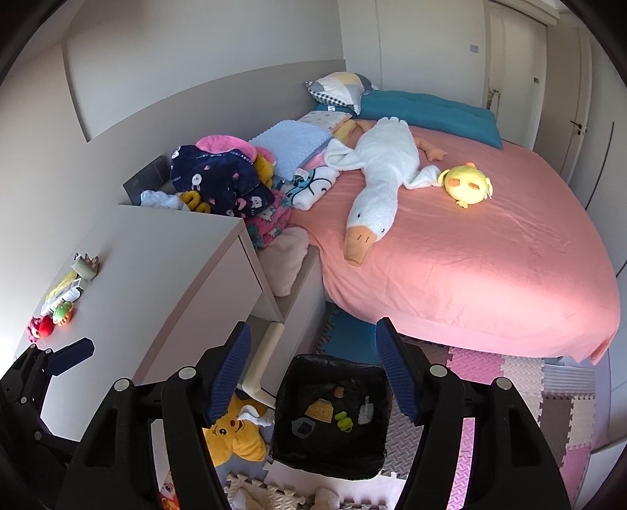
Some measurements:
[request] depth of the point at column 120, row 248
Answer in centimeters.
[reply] 36.0 cm
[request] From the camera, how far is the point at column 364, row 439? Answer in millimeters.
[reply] 653 mm
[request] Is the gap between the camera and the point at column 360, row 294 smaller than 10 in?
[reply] no
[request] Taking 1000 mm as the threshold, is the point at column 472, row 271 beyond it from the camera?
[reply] no
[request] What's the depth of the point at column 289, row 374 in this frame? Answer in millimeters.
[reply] 704 mm
